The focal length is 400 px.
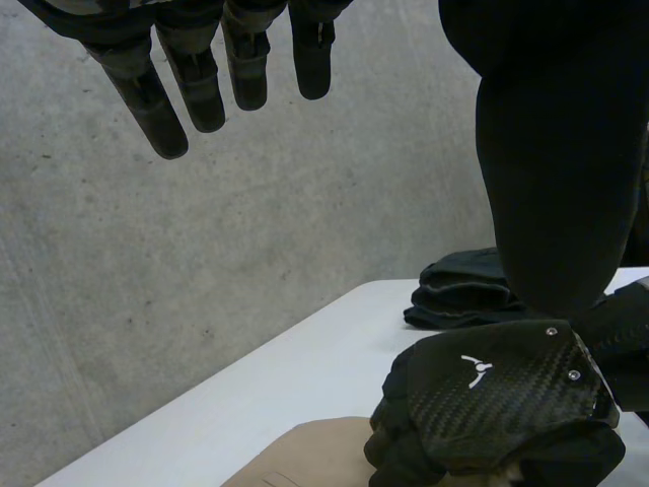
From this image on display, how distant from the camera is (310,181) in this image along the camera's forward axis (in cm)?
92.3

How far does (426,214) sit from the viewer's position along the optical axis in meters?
1.24

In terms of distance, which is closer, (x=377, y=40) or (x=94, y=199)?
(x=94, y=199)

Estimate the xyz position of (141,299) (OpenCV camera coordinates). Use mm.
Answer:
(-301, 86, 647)

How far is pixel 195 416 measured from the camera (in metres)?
0.58

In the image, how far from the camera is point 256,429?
49.2cm

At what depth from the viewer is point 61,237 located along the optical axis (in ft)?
1.90

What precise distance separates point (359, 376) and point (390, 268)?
1.919 ft

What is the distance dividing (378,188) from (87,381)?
796 mm

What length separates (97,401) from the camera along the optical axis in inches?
23.28

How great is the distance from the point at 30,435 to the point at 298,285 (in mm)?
510

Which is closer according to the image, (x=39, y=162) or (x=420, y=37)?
(x=39, y=162)

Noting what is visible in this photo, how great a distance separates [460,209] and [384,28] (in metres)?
0.64

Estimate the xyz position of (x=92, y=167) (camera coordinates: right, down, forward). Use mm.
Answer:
(-362, -123, 614)

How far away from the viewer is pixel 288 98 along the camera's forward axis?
89.8 cm

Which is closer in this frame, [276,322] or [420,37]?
[276,322]

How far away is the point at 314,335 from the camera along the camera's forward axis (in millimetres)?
753
